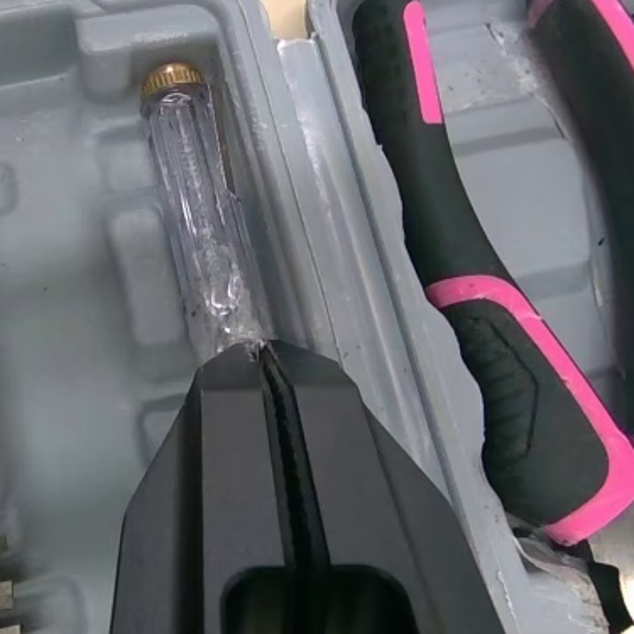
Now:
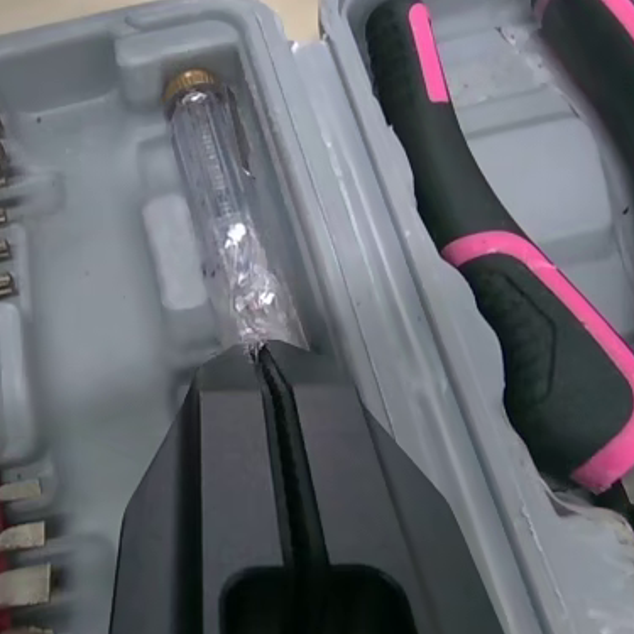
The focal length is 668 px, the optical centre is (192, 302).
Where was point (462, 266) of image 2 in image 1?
[446, 308]
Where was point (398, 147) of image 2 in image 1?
[388, 173]
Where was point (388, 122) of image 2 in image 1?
[377, 141]
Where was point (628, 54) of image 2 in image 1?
[624, 82]
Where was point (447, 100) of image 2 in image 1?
[440, 122]
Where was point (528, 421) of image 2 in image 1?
[505, 478]
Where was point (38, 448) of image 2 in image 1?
[0, 497]
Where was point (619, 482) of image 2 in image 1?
[585, 541]
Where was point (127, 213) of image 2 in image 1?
[90, 223]
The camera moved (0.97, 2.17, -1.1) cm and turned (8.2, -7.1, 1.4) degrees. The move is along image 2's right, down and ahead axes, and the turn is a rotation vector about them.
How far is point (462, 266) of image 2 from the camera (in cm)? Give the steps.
In image 1: (446, 308)
Lens distortion: small
With the camera's turn undone = (446, 308) rotated by (-8.2, 7.1, -1.4) degrees = (551, 400)
Shift in y = 400 - 266 = 134 px
Pixels from centre = 400 - 302 = 98 px
Depth = (focal length * move down - pixels from centre * move ahead) / shift = (668 * 2.17 - 98 * (-1.1)) / 134 = (1449.56 - (-107.8)) / 134 = 1557.36 / 134 = 11.6 cm
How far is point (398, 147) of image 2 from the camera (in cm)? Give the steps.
In image 1: (388, 173)
Lens distortion: small
With the camera's turn undone = (388, 173) rotated by (-8.2, 7.1, -1.4) degrees = (475, 261)
Shift in y = 261 - 147 = 114 px
Pixels from centre = 261 - 302 = -41 px
Depth = (focal length * move down - pixels from centre * move ahead) / shift = (668 * 2.17 - (-41) * (-1.1)) / 114 = (1449.56 - 45.1) / 114 = 1404.46 / 114 = 12.3 cm
